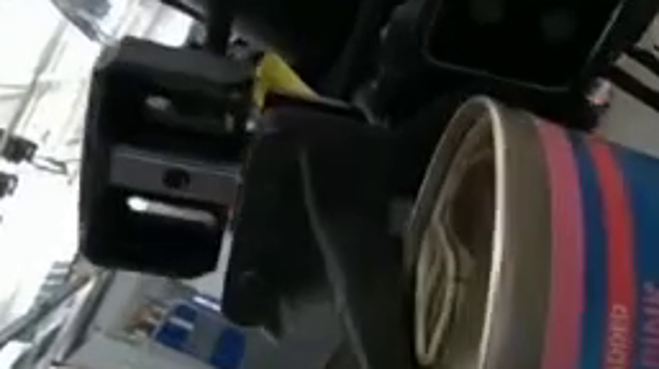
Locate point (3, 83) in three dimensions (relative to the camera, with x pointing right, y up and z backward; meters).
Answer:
(-1.597, 0.507, -4.612)

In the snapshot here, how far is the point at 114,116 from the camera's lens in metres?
0.203

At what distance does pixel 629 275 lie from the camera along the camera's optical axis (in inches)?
4.28

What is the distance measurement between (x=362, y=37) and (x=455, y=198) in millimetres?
127

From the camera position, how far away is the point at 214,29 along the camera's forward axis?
27.1cm

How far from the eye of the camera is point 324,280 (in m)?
0.193

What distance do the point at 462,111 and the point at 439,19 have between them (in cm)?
6.5

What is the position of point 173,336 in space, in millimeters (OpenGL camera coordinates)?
(-800, -818, -4659)

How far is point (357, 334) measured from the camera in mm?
155

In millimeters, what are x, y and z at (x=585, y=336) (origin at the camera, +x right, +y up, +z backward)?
(34, -20, -106)

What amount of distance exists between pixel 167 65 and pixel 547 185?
112 mm

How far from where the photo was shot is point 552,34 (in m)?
0.202

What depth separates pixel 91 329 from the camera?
4837mm

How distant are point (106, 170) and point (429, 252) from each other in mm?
88

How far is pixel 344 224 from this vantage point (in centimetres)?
17.4

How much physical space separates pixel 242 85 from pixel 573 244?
11.3cm

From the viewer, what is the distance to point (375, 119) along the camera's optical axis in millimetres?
223
